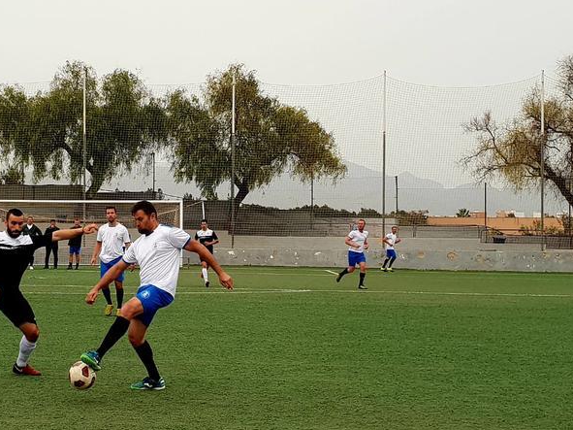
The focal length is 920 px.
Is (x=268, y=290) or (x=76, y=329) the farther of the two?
(x=268, y=290)

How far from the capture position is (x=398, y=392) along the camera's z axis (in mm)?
9020

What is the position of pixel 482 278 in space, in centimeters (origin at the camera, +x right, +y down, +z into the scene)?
(666, 214, 3190)

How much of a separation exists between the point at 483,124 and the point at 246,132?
32.9 feet

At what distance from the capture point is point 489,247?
1676 inches

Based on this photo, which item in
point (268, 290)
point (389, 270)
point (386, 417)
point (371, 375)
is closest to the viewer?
point (386, 417)

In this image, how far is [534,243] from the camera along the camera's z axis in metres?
39.5

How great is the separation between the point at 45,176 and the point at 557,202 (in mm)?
21862

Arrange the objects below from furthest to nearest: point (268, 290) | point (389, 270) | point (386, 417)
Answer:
point (389, 270)
point (268, 290)
point (386, 417)

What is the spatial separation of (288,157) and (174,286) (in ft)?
98.2

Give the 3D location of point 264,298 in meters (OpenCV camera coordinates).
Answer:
(-0.51, 1.86, 20.59)

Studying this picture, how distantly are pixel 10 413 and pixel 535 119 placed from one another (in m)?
37.2

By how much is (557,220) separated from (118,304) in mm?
25897

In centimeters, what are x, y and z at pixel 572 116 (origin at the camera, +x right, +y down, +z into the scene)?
(1373, -473, 4501)

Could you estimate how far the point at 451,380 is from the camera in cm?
984

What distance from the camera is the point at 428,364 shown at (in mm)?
10945

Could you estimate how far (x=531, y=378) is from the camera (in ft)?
33.0

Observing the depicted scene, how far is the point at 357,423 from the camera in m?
7.58

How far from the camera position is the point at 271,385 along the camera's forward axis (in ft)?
30.3

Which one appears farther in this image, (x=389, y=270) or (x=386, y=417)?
(x=389, y=270)

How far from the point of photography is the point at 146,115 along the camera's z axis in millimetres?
40445

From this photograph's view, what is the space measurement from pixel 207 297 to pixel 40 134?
71.5 ft

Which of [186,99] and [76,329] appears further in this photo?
[186,99]
